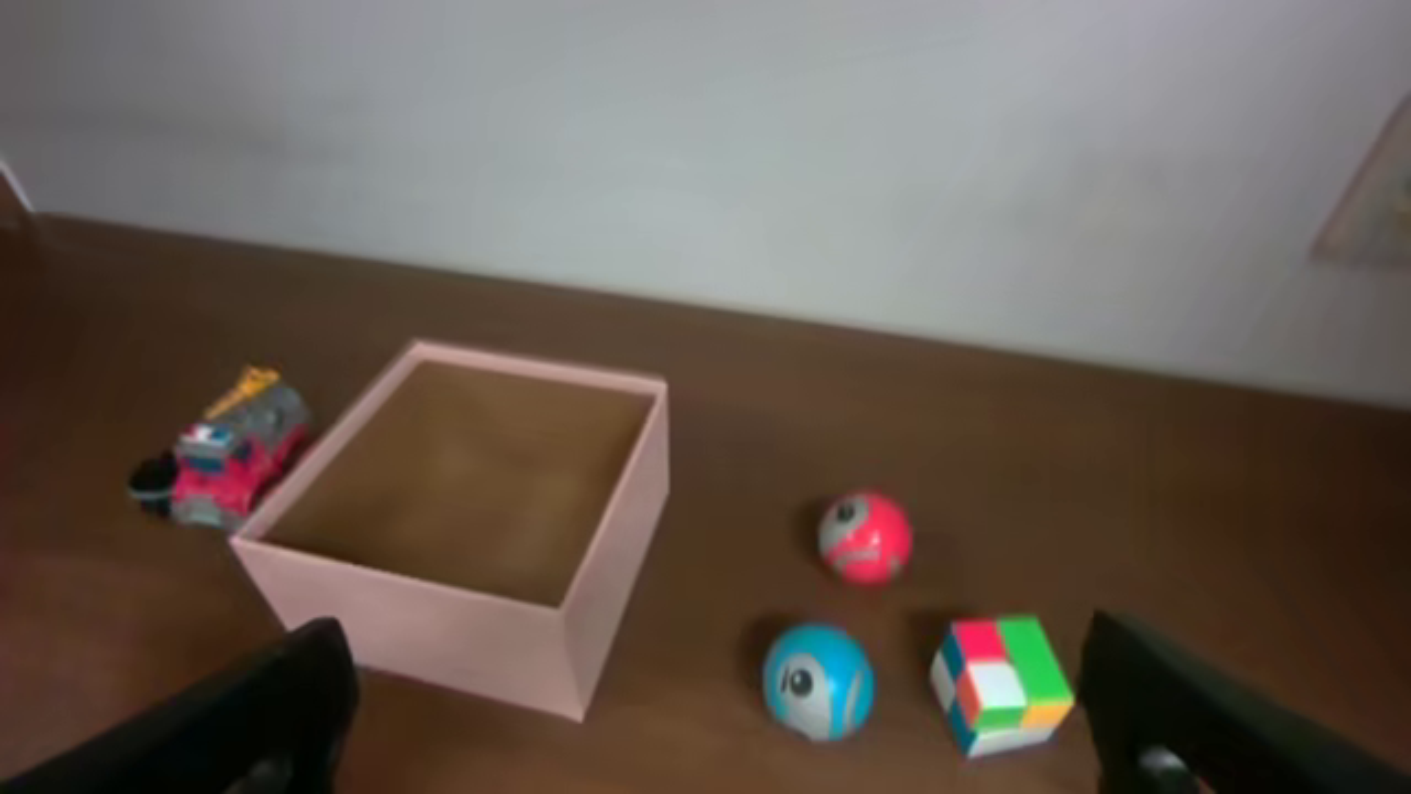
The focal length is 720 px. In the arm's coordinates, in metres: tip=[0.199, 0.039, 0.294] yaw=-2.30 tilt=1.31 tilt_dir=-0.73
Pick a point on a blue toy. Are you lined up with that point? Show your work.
Blue toy: at (816, 664)
Spot straight below the gripper: below the picture
Offset right in the picture ≈ 0.063 m
Offset up in the picture ≈ 0.146 m
Picture right, in the arm's axes = (cos(yaw), sin(yaw)) = (cos(-2.30), sin(-2.30)) = (-0.666, -0.746)
Picture up, in the arm's axes = (-sin(yaw), cos(yaw)) = (0.746, -0.666)
Move = offset right * picture right + offset up * picture up = 0.063 * (-0.666, -0.746) + 0.146 * (0.746, -0.666) = (0.067, -0.144) m
Goal = tip + move = (0.199, 0.039) + (0.067, -0.144) = (0.266, -0.105) m
Length of the move = sqrt(0.067^2 + (-0.144)^2) = 0.159 m
Lined up (within 0.02 m)? 0.159 >= 0.02, so no
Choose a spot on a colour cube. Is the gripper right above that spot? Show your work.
Colour cube: at (997, 673)
Spot straight below the gripper: below the picture
Offset right in the picture ≈ 0.160 m
Offset up in the picture ≈ 0.147 m
Picture right, in the arm's axes = (cos(yaw), sin(yaw)) = (cos(-2.30), sin(-2.30)) = (-0.666, -0.746)
Picture up, in the arm's axes = (-sin(yaw), cos(yaw)) = (0.746, -0.666)
Move = offset right * picture right + offset up * picture up = 0.160 * (-0.666, -0.746) + 0.147 * (0.746, -0.666) = (0.003, -0.217) m
Goal = tip + move = (0.199, 0.039) + (0.003, -0.217) = (0.202, -0.178) m
Length of the move = sqrt(0.003^2 + (-0.217)^2) = 0.217 m
Lined up (within 0.02 m)? 0.217 >= 0.02, so no
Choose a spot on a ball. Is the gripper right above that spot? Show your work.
Ball: at (865, 532)
Spot straight below the gripper: below the picture
Offset right in the picture ≈ 0.106 m
Offset up in the picture ≈ 0.241 m
Picture right, in the arm's axes = (cos(yaw), sin(yaw)) = (cos(-2.30), sin(-2.30)) = (-0.666, -0.746)
Picture up, in the arm's axes = (-sin(yaw), cos(yaw)) = (0.746, -0.666)
Move = offset right * picture right + offset up * picture up = 0.106 * (-0.666, -0.746) + 0.241 * (0.746, -0.666) = (0.109, -0.240) m
Goal = tip + move = (0.199, 0.039) + (0.109, -0.240) = (0.308, -0.201) m
Length of the move = sqrt(0.109^2 + (-0.240)^2) = 0.264 m
Lined up (within 0.02 m)? 0.264 >= 0.02, so no
